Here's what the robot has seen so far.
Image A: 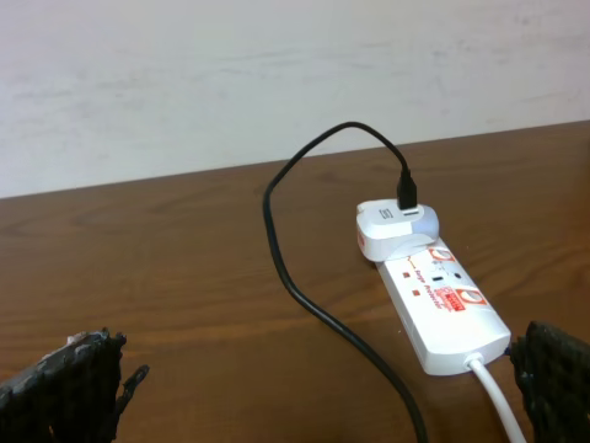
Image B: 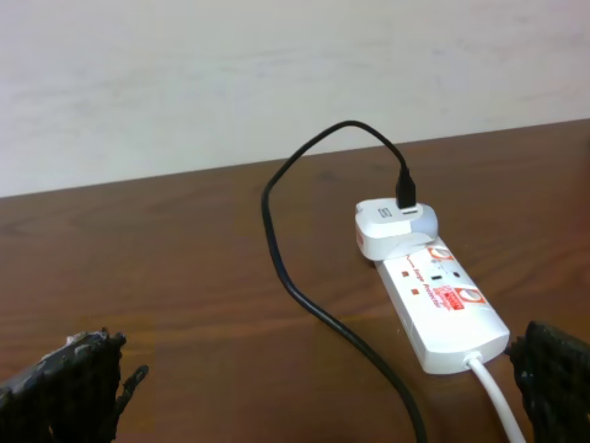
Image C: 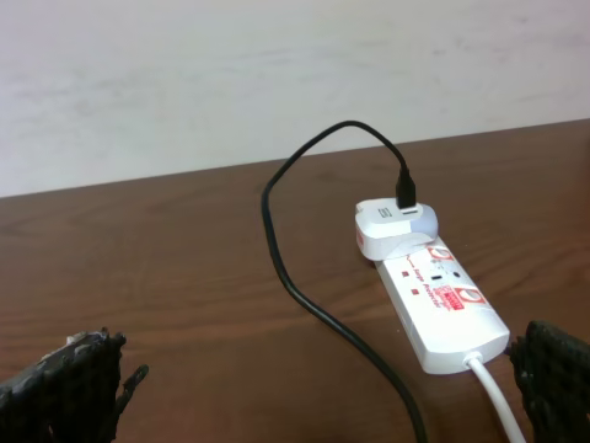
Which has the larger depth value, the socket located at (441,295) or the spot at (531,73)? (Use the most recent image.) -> Looks like the spot at (531,73).
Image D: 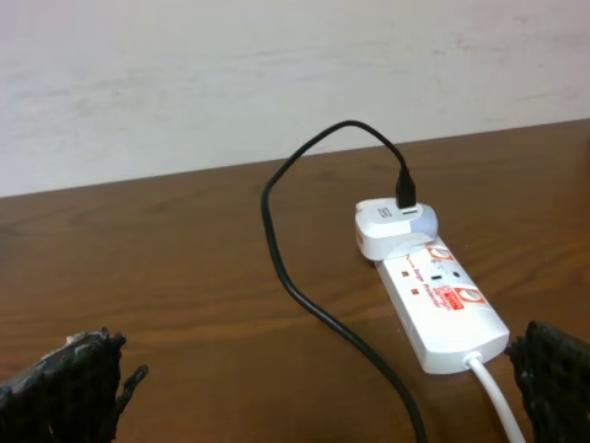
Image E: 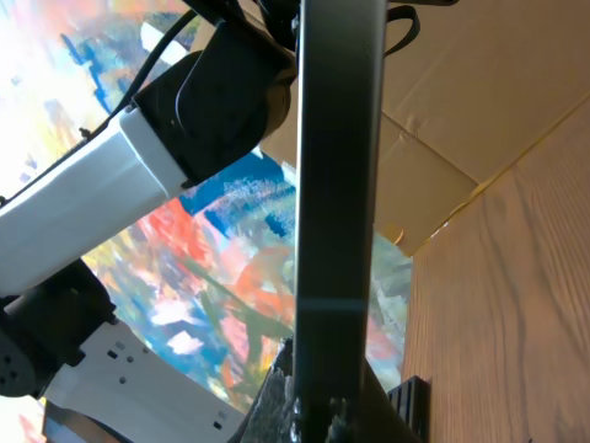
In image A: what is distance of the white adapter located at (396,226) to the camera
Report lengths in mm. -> 337mm, roughly.
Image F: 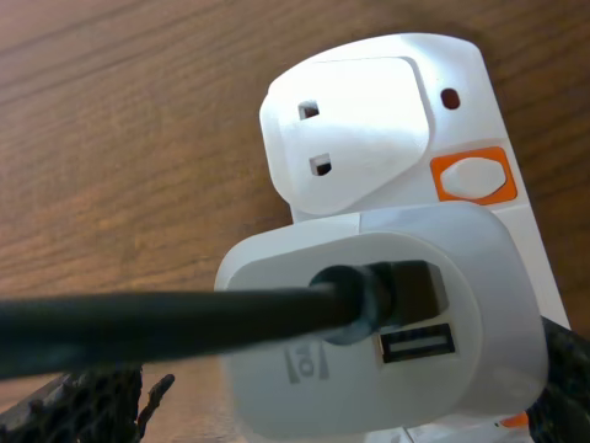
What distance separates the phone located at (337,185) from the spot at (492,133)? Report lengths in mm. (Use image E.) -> That's roughly 718mm.
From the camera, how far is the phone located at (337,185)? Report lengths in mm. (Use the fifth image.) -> 52mm from the camera.
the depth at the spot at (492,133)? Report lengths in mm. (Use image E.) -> The camera is 671mm from the spot at (492,133).
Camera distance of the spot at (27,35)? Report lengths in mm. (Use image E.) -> About 892mm.
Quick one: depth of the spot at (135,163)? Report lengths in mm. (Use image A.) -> The depth is 607mm.
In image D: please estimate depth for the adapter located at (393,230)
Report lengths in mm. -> 336mm, roughly.
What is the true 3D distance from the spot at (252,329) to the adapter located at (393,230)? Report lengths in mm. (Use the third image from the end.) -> Close to 143mm.
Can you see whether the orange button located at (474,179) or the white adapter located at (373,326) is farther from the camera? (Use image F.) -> The orange button lies farther out.
